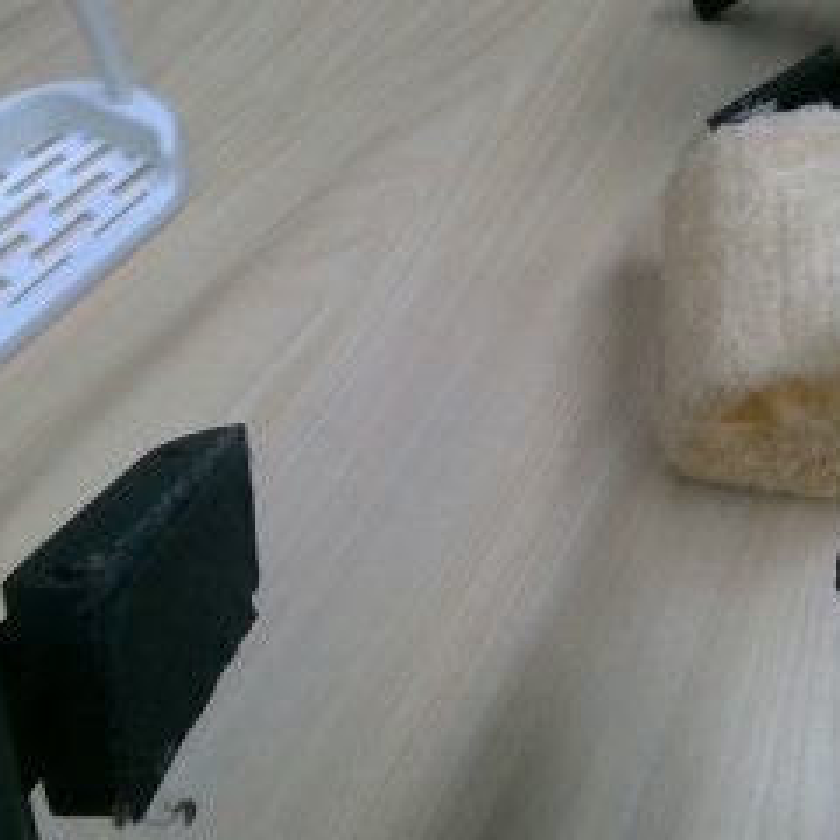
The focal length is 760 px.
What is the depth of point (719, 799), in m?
0.147
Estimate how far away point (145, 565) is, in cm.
7.0
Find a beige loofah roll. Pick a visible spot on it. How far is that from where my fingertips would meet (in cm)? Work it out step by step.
Where the fingertips would meet: pixel (547, 470), depth ≈ 11.4 cm
Beige loofah roll: pixel (813, 344), depth ≈ 13.6 cm
Ahead = object depth − fingertip depth = 13.6 − 11.4 = 2.2 cm
Right of the fingertips ≈ 5.0 cm
Down from the fingertips ≈ -2.1 cm
Total distance = √(ahead² + right² + down²) = √(2.2² + 5.0² + (-2.1)²) = 5.9 cm
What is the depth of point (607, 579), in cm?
17.1
